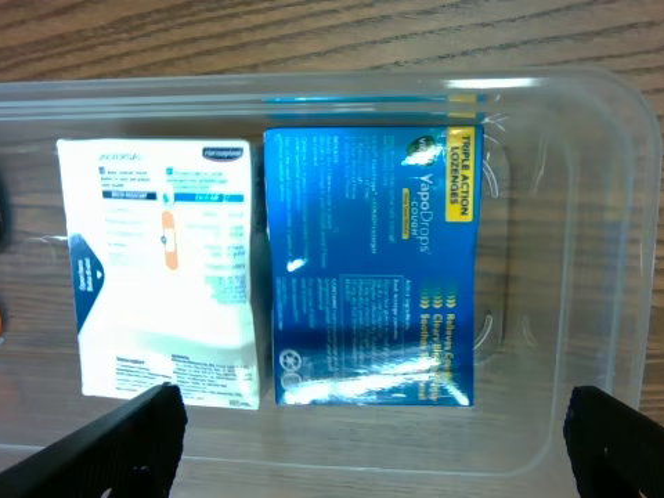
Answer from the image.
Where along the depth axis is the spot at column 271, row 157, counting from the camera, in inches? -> 6.6 inches
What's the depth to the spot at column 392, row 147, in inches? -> 6.4 inches
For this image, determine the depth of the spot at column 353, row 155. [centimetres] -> 16.4 centimetres
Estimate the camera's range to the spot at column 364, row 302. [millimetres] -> 173 millimetres
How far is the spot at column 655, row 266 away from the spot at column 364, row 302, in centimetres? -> 13.1 centimetres
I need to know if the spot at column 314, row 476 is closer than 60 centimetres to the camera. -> Yes
